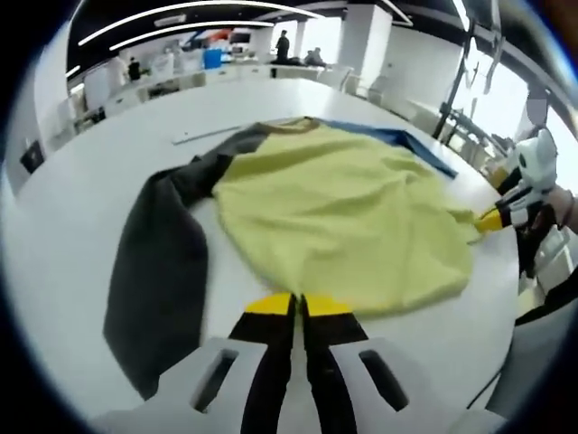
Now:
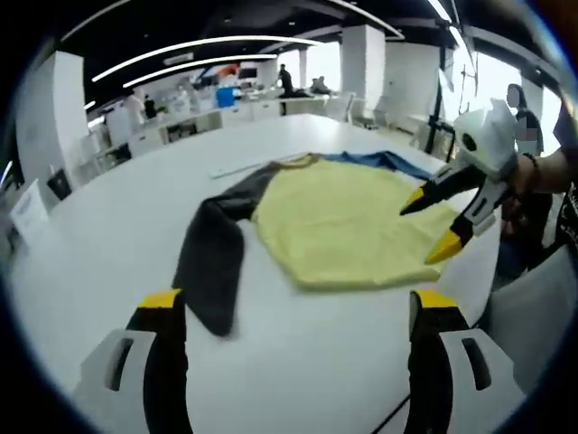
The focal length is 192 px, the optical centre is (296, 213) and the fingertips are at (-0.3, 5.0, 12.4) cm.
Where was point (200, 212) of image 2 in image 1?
[148, 192]
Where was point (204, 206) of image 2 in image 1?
[153, 184]
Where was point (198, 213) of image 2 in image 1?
[144, 194]
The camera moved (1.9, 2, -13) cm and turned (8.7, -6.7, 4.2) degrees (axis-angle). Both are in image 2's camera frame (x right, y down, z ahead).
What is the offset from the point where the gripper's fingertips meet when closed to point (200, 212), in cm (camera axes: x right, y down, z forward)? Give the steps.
In image 1: (148, 192)
Lens distortion: too large to triangulate
Estimated depth ≈ 29.6 cm
Right of the camera ≈ -16.1 cm
Down from the camera ≈ -0.2 cm
Offset = (right, down, depth) - fingertips = (-16.1, -0.2, 29.6) - (-0.3, 5.0, 12.4) = (-15.8, -5.2, 17.2) cm
Between the fingers? no
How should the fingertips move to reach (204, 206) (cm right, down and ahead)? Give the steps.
In image 1: (153, 184)
Lens distortion: too large to triangulate
Estimated depth ≈ 29.9 cm
Right of the camera ≈ -15.5 cm
Down from the camera ≈ -1.2 cm
Offset = (right, down, depth) - fingertips = (-15.5, -1.2, 29.9) - (-0.3, 5.0, 12.4) = (-15.2, -6.2, 17.5) cm
Between the fingers? no
